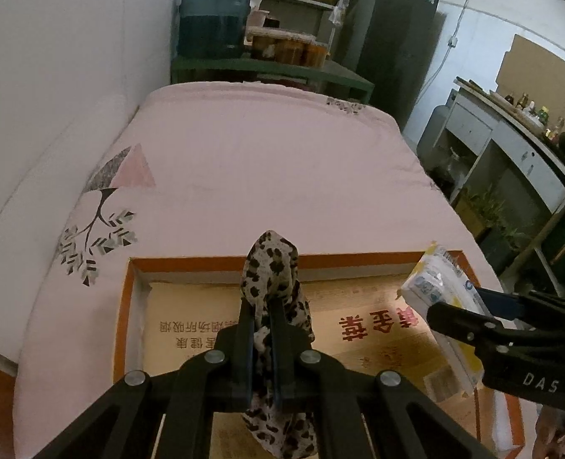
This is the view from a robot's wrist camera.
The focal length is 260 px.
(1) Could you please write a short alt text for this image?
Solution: Black gripper above an open box with a spotted cloth item on a pale pink covered surface.
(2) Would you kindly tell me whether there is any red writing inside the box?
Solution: Yes, there are red characters printed inside the box.
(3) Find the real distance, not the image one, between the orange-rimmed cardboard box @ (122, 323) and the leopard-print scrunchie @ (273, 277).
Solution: around 3.6in
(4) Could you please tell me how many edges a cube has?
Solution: Twelve edges
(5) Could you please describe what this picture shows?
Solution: A black robotic gripper reaches over an open cardboard box holding a spotted piece of fabric and a clear printed packet, on a surface with a pale pink cover, with shelves and a counter behind.
